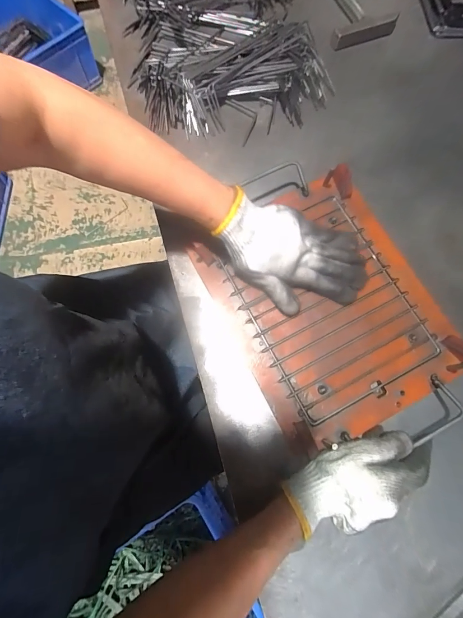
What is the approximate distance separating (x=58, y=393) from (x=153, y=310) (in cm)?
32.4

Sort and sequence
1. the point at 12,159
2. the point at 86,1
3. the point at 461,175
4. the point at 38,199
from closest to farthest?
1. the point at 12,159
2. the point at 461,175
3. the point at 38,199
4. the point at 86,1

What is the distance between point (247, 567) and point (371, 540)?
0.530 feet

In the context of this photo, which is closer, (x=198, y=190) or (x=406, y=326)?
(x=198, y=190)

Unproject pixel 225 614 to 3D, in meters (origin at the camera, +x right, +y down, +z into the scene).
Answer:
(-0.005, 0.240, 0.249)

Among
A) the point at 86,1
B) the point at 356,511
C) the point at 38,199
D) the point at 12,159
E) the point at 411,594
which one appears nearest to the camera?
the point at 12,159

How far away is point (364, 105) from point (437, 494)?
0.533 meters

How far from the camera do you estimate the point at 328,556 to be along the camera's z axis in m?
0.340

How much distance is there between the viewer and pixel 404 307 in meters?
0.396

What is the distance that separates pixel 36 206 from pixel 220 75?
105.4 cm

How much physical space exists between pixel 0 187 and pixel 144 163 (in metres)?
1.218

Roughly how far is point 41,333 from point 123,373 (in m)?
0.116

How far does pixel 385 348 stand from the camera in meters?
0.381

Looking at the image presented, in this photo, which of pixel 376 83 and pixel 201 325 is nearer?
pixel 201 325

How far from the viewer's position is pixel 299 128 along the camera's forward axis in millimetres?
479

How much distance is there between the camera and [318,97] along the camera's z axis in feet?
1.591

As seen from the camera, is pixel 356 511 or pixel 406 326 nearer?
pixel 356 511

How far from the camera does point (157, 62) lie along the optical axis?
0.490 metres

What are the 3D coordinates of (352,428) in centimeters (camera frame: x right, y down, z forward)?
(13.8, 13.6, 36.0)

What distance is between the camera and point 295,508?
0.299 metres

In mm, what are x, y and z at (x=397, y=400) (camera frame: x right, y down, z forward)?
(193, 106, 369)

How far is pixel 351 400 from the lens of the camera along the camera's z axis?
1.210ft

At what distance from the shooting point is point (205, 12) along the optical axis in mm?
520
